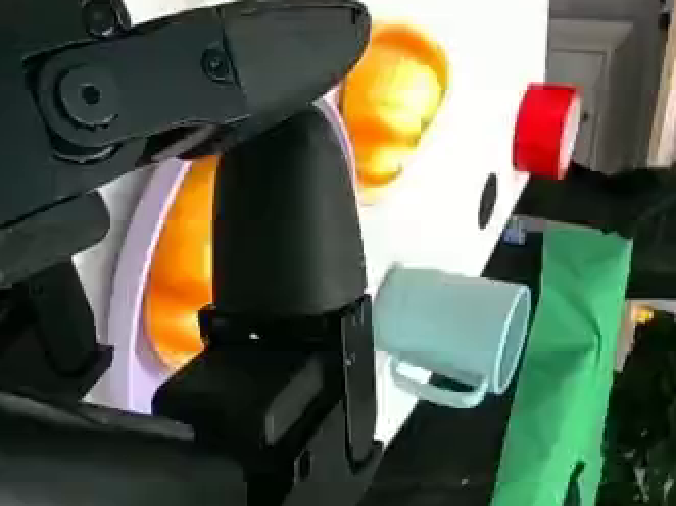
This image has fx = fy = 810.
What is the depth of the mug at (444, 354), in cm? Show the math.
Physical size ~ 9.0 cm
Edges: (437, 402), (458, 276)
Apparent size = sqrt((458 - 437)**2 + (402 - 276)**2) = 128 px
Distance from the camera = focal length * physical size / apparent size = 810 * 9.0 / 128 = 57.0 cm
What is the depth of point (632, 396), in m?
4.36
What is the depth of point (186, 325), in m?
0.33
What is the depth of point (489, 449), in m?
1.02
